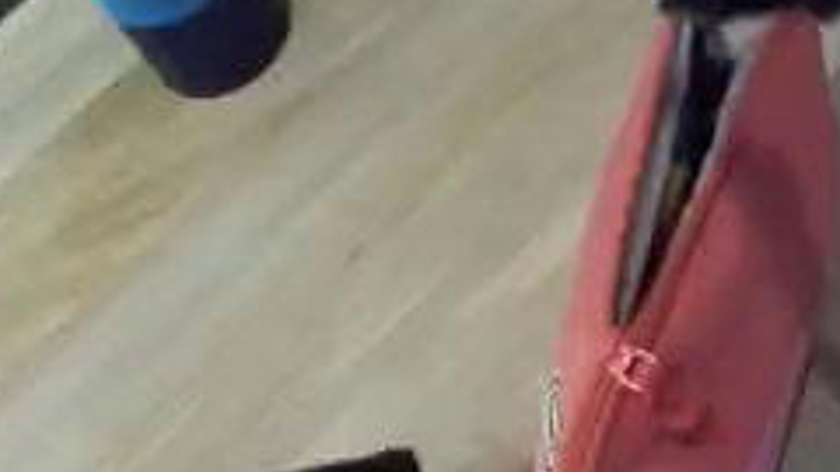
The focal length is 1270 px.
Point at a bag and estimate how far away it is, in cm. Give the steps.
Pixel: (712, 236)
Opposite edges: (570, 290), (808, 347)
Apparent size = √((808 - 570)² + (347 - 290)²) = 245 px
True size ≈ 8.7 cm
Depth = focal length · true size / apparent size = 1270 · 8.7 / 245 = 45.1 cm
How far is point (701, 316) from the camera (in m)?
0.41
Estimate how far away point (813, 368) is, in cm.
47.9
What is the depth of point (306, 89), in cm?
59.7
